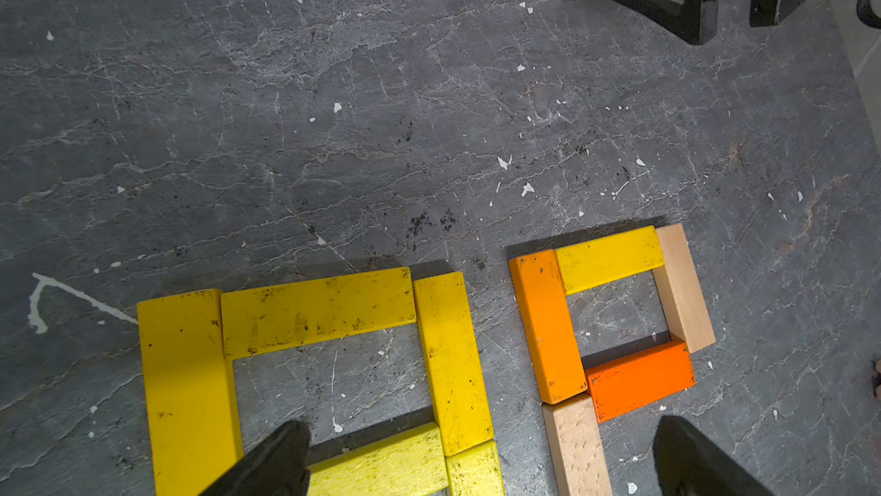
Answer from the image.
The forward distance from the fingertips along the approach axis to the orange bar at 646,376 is 12.2 cm.
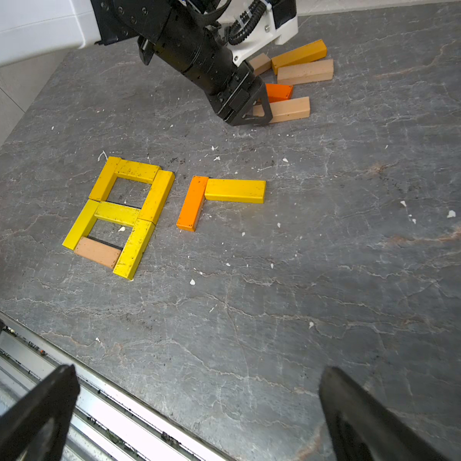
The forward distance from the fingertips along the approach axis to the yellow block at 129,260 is 26.8 cm.
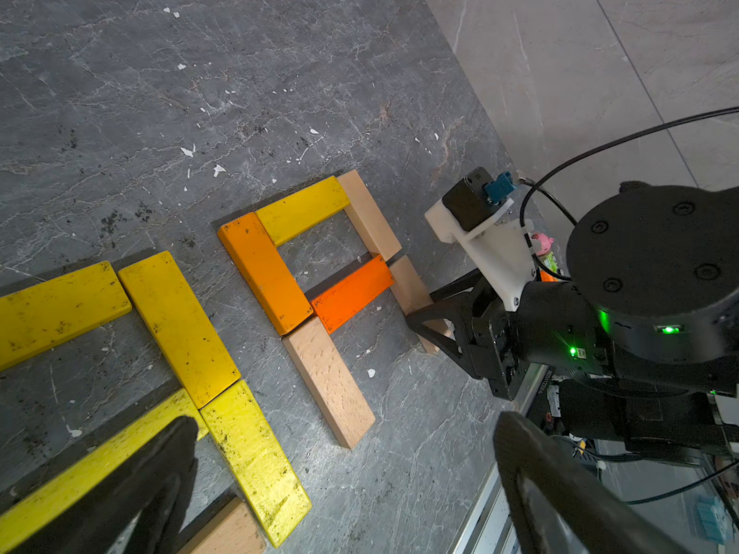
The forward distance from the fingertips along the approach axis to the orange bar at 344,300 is 15.8 cm.
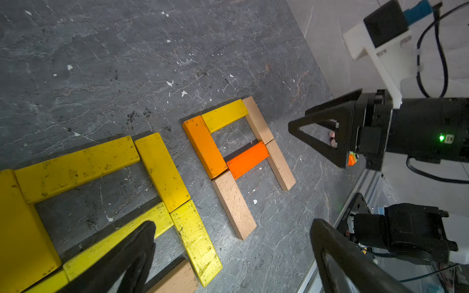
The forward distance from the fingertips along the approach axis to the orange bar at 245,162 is 16.2 cm.
